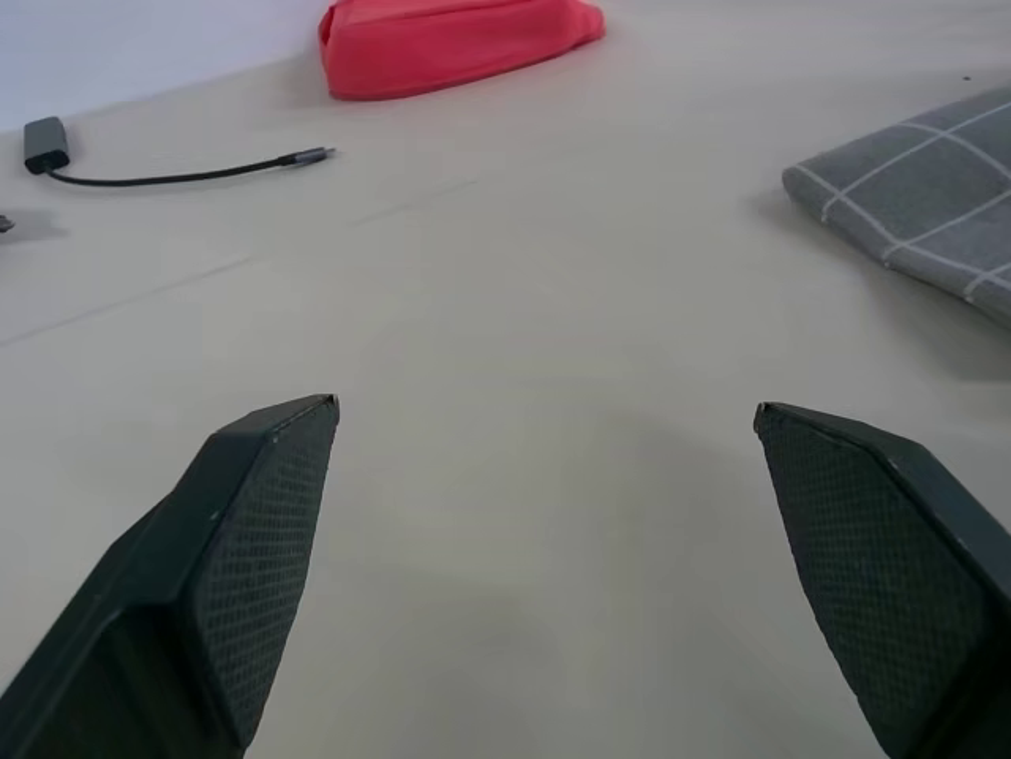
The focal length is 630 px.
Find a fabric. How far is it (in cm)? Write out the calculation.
Pixel: (387, 48)
Edge pixels: (321, 49), (569, 49)
Size in pixels = 569 - 321 = 248 px
True size ~ 17.7 cm
Depth = focal length * true size / size in pixels = 630 * 17.7 / 248 = 45.0 cm
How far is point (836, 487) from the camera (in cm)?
7.8
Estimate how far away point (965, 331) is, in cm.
18.7
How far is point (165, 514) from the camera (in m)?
0.06
